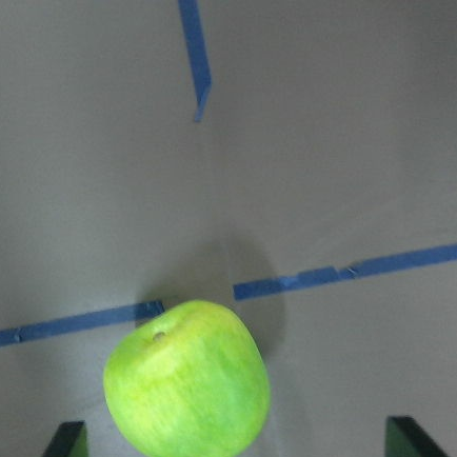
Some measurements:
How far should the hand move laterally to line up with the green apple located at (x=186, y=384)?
1.7 cm left.

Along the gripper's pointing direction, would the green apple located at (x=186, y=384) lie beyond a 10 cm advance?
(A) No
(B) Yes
(A)

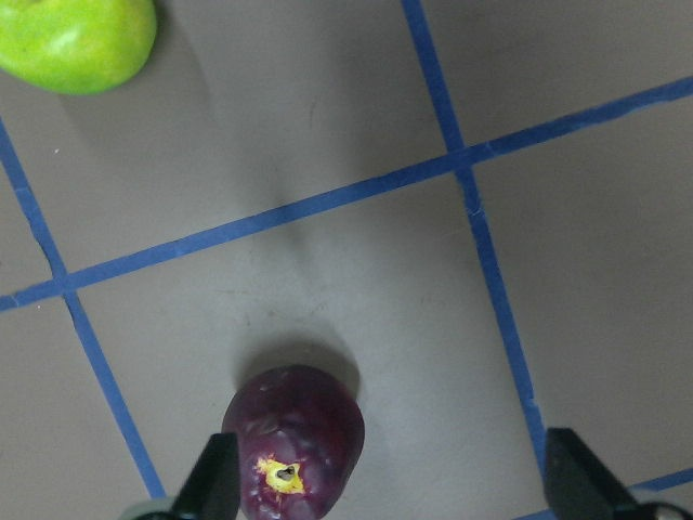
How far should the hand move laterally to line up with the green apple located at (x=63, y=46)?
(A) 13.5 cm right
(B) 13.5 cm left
(B)

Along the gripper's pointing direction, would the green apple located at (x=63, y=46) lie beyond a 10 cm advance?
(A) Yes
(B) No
(B)

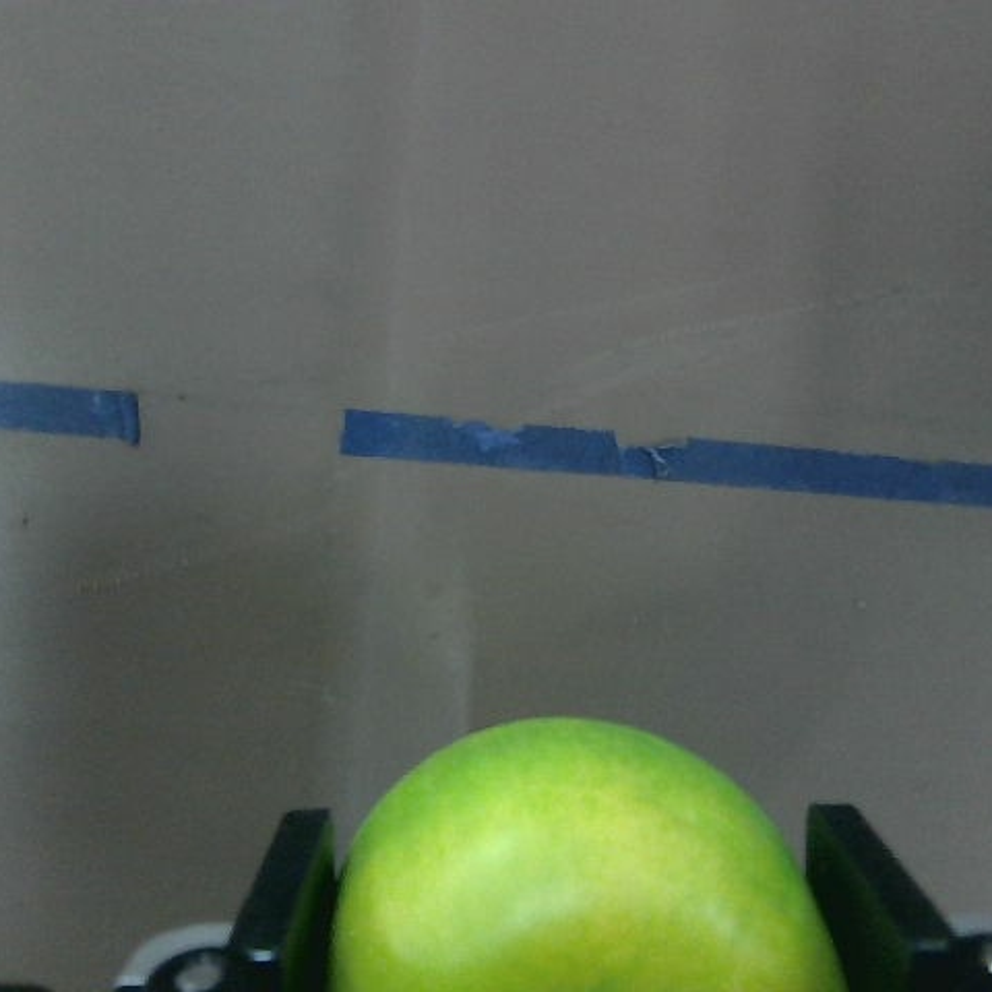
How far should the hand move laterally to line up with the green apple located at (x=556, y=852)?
0.3 cm left.

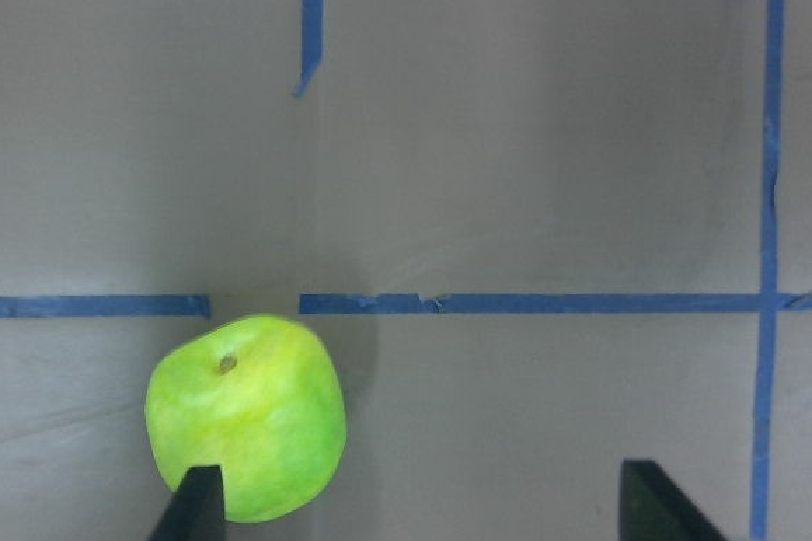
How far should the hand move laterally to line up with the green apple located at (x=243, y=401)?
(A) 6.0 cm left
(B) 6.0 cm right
(A)

